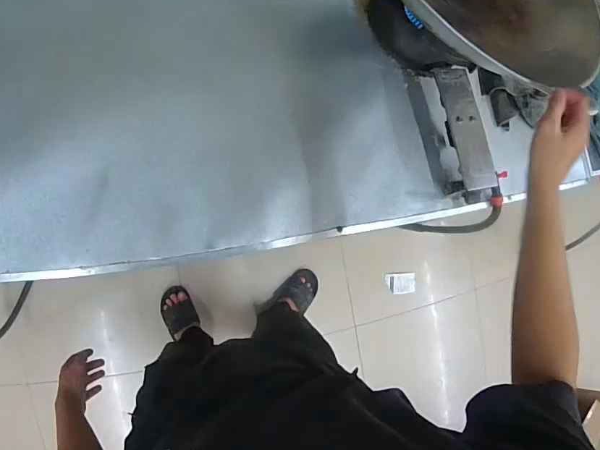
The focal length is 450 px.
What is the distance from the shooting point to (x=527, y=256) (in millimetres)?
468

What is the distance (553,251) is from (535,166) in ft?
0.320

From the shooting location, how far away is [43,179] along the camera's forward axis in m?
0.611

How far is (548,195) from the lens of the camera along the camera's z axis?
44.9cm

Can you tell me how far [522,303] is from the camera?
467 millimetres

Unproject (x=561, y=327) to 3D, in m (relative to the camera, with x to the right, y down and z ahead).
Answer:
(0.295, 0.121, 0.434)

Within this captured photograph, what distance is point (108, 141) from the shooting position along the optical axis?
0.665 m

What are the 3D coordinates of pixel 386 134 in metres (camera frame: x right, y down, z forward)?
(0.163, -0.167, 0.813)

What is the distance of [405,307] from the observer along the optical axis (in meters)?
1.754

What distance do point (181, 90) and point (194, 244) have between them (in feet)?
0.878

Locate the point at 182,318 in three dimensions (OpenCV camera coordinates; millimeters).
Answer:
(-370, 302, 1376)

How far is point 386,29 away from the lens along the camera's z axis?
0.847 meters

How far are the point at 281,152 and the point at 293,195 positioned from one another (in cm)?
7.8

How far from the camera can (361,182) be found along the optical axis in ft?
2.553

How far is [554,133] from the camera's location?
45.0 cm
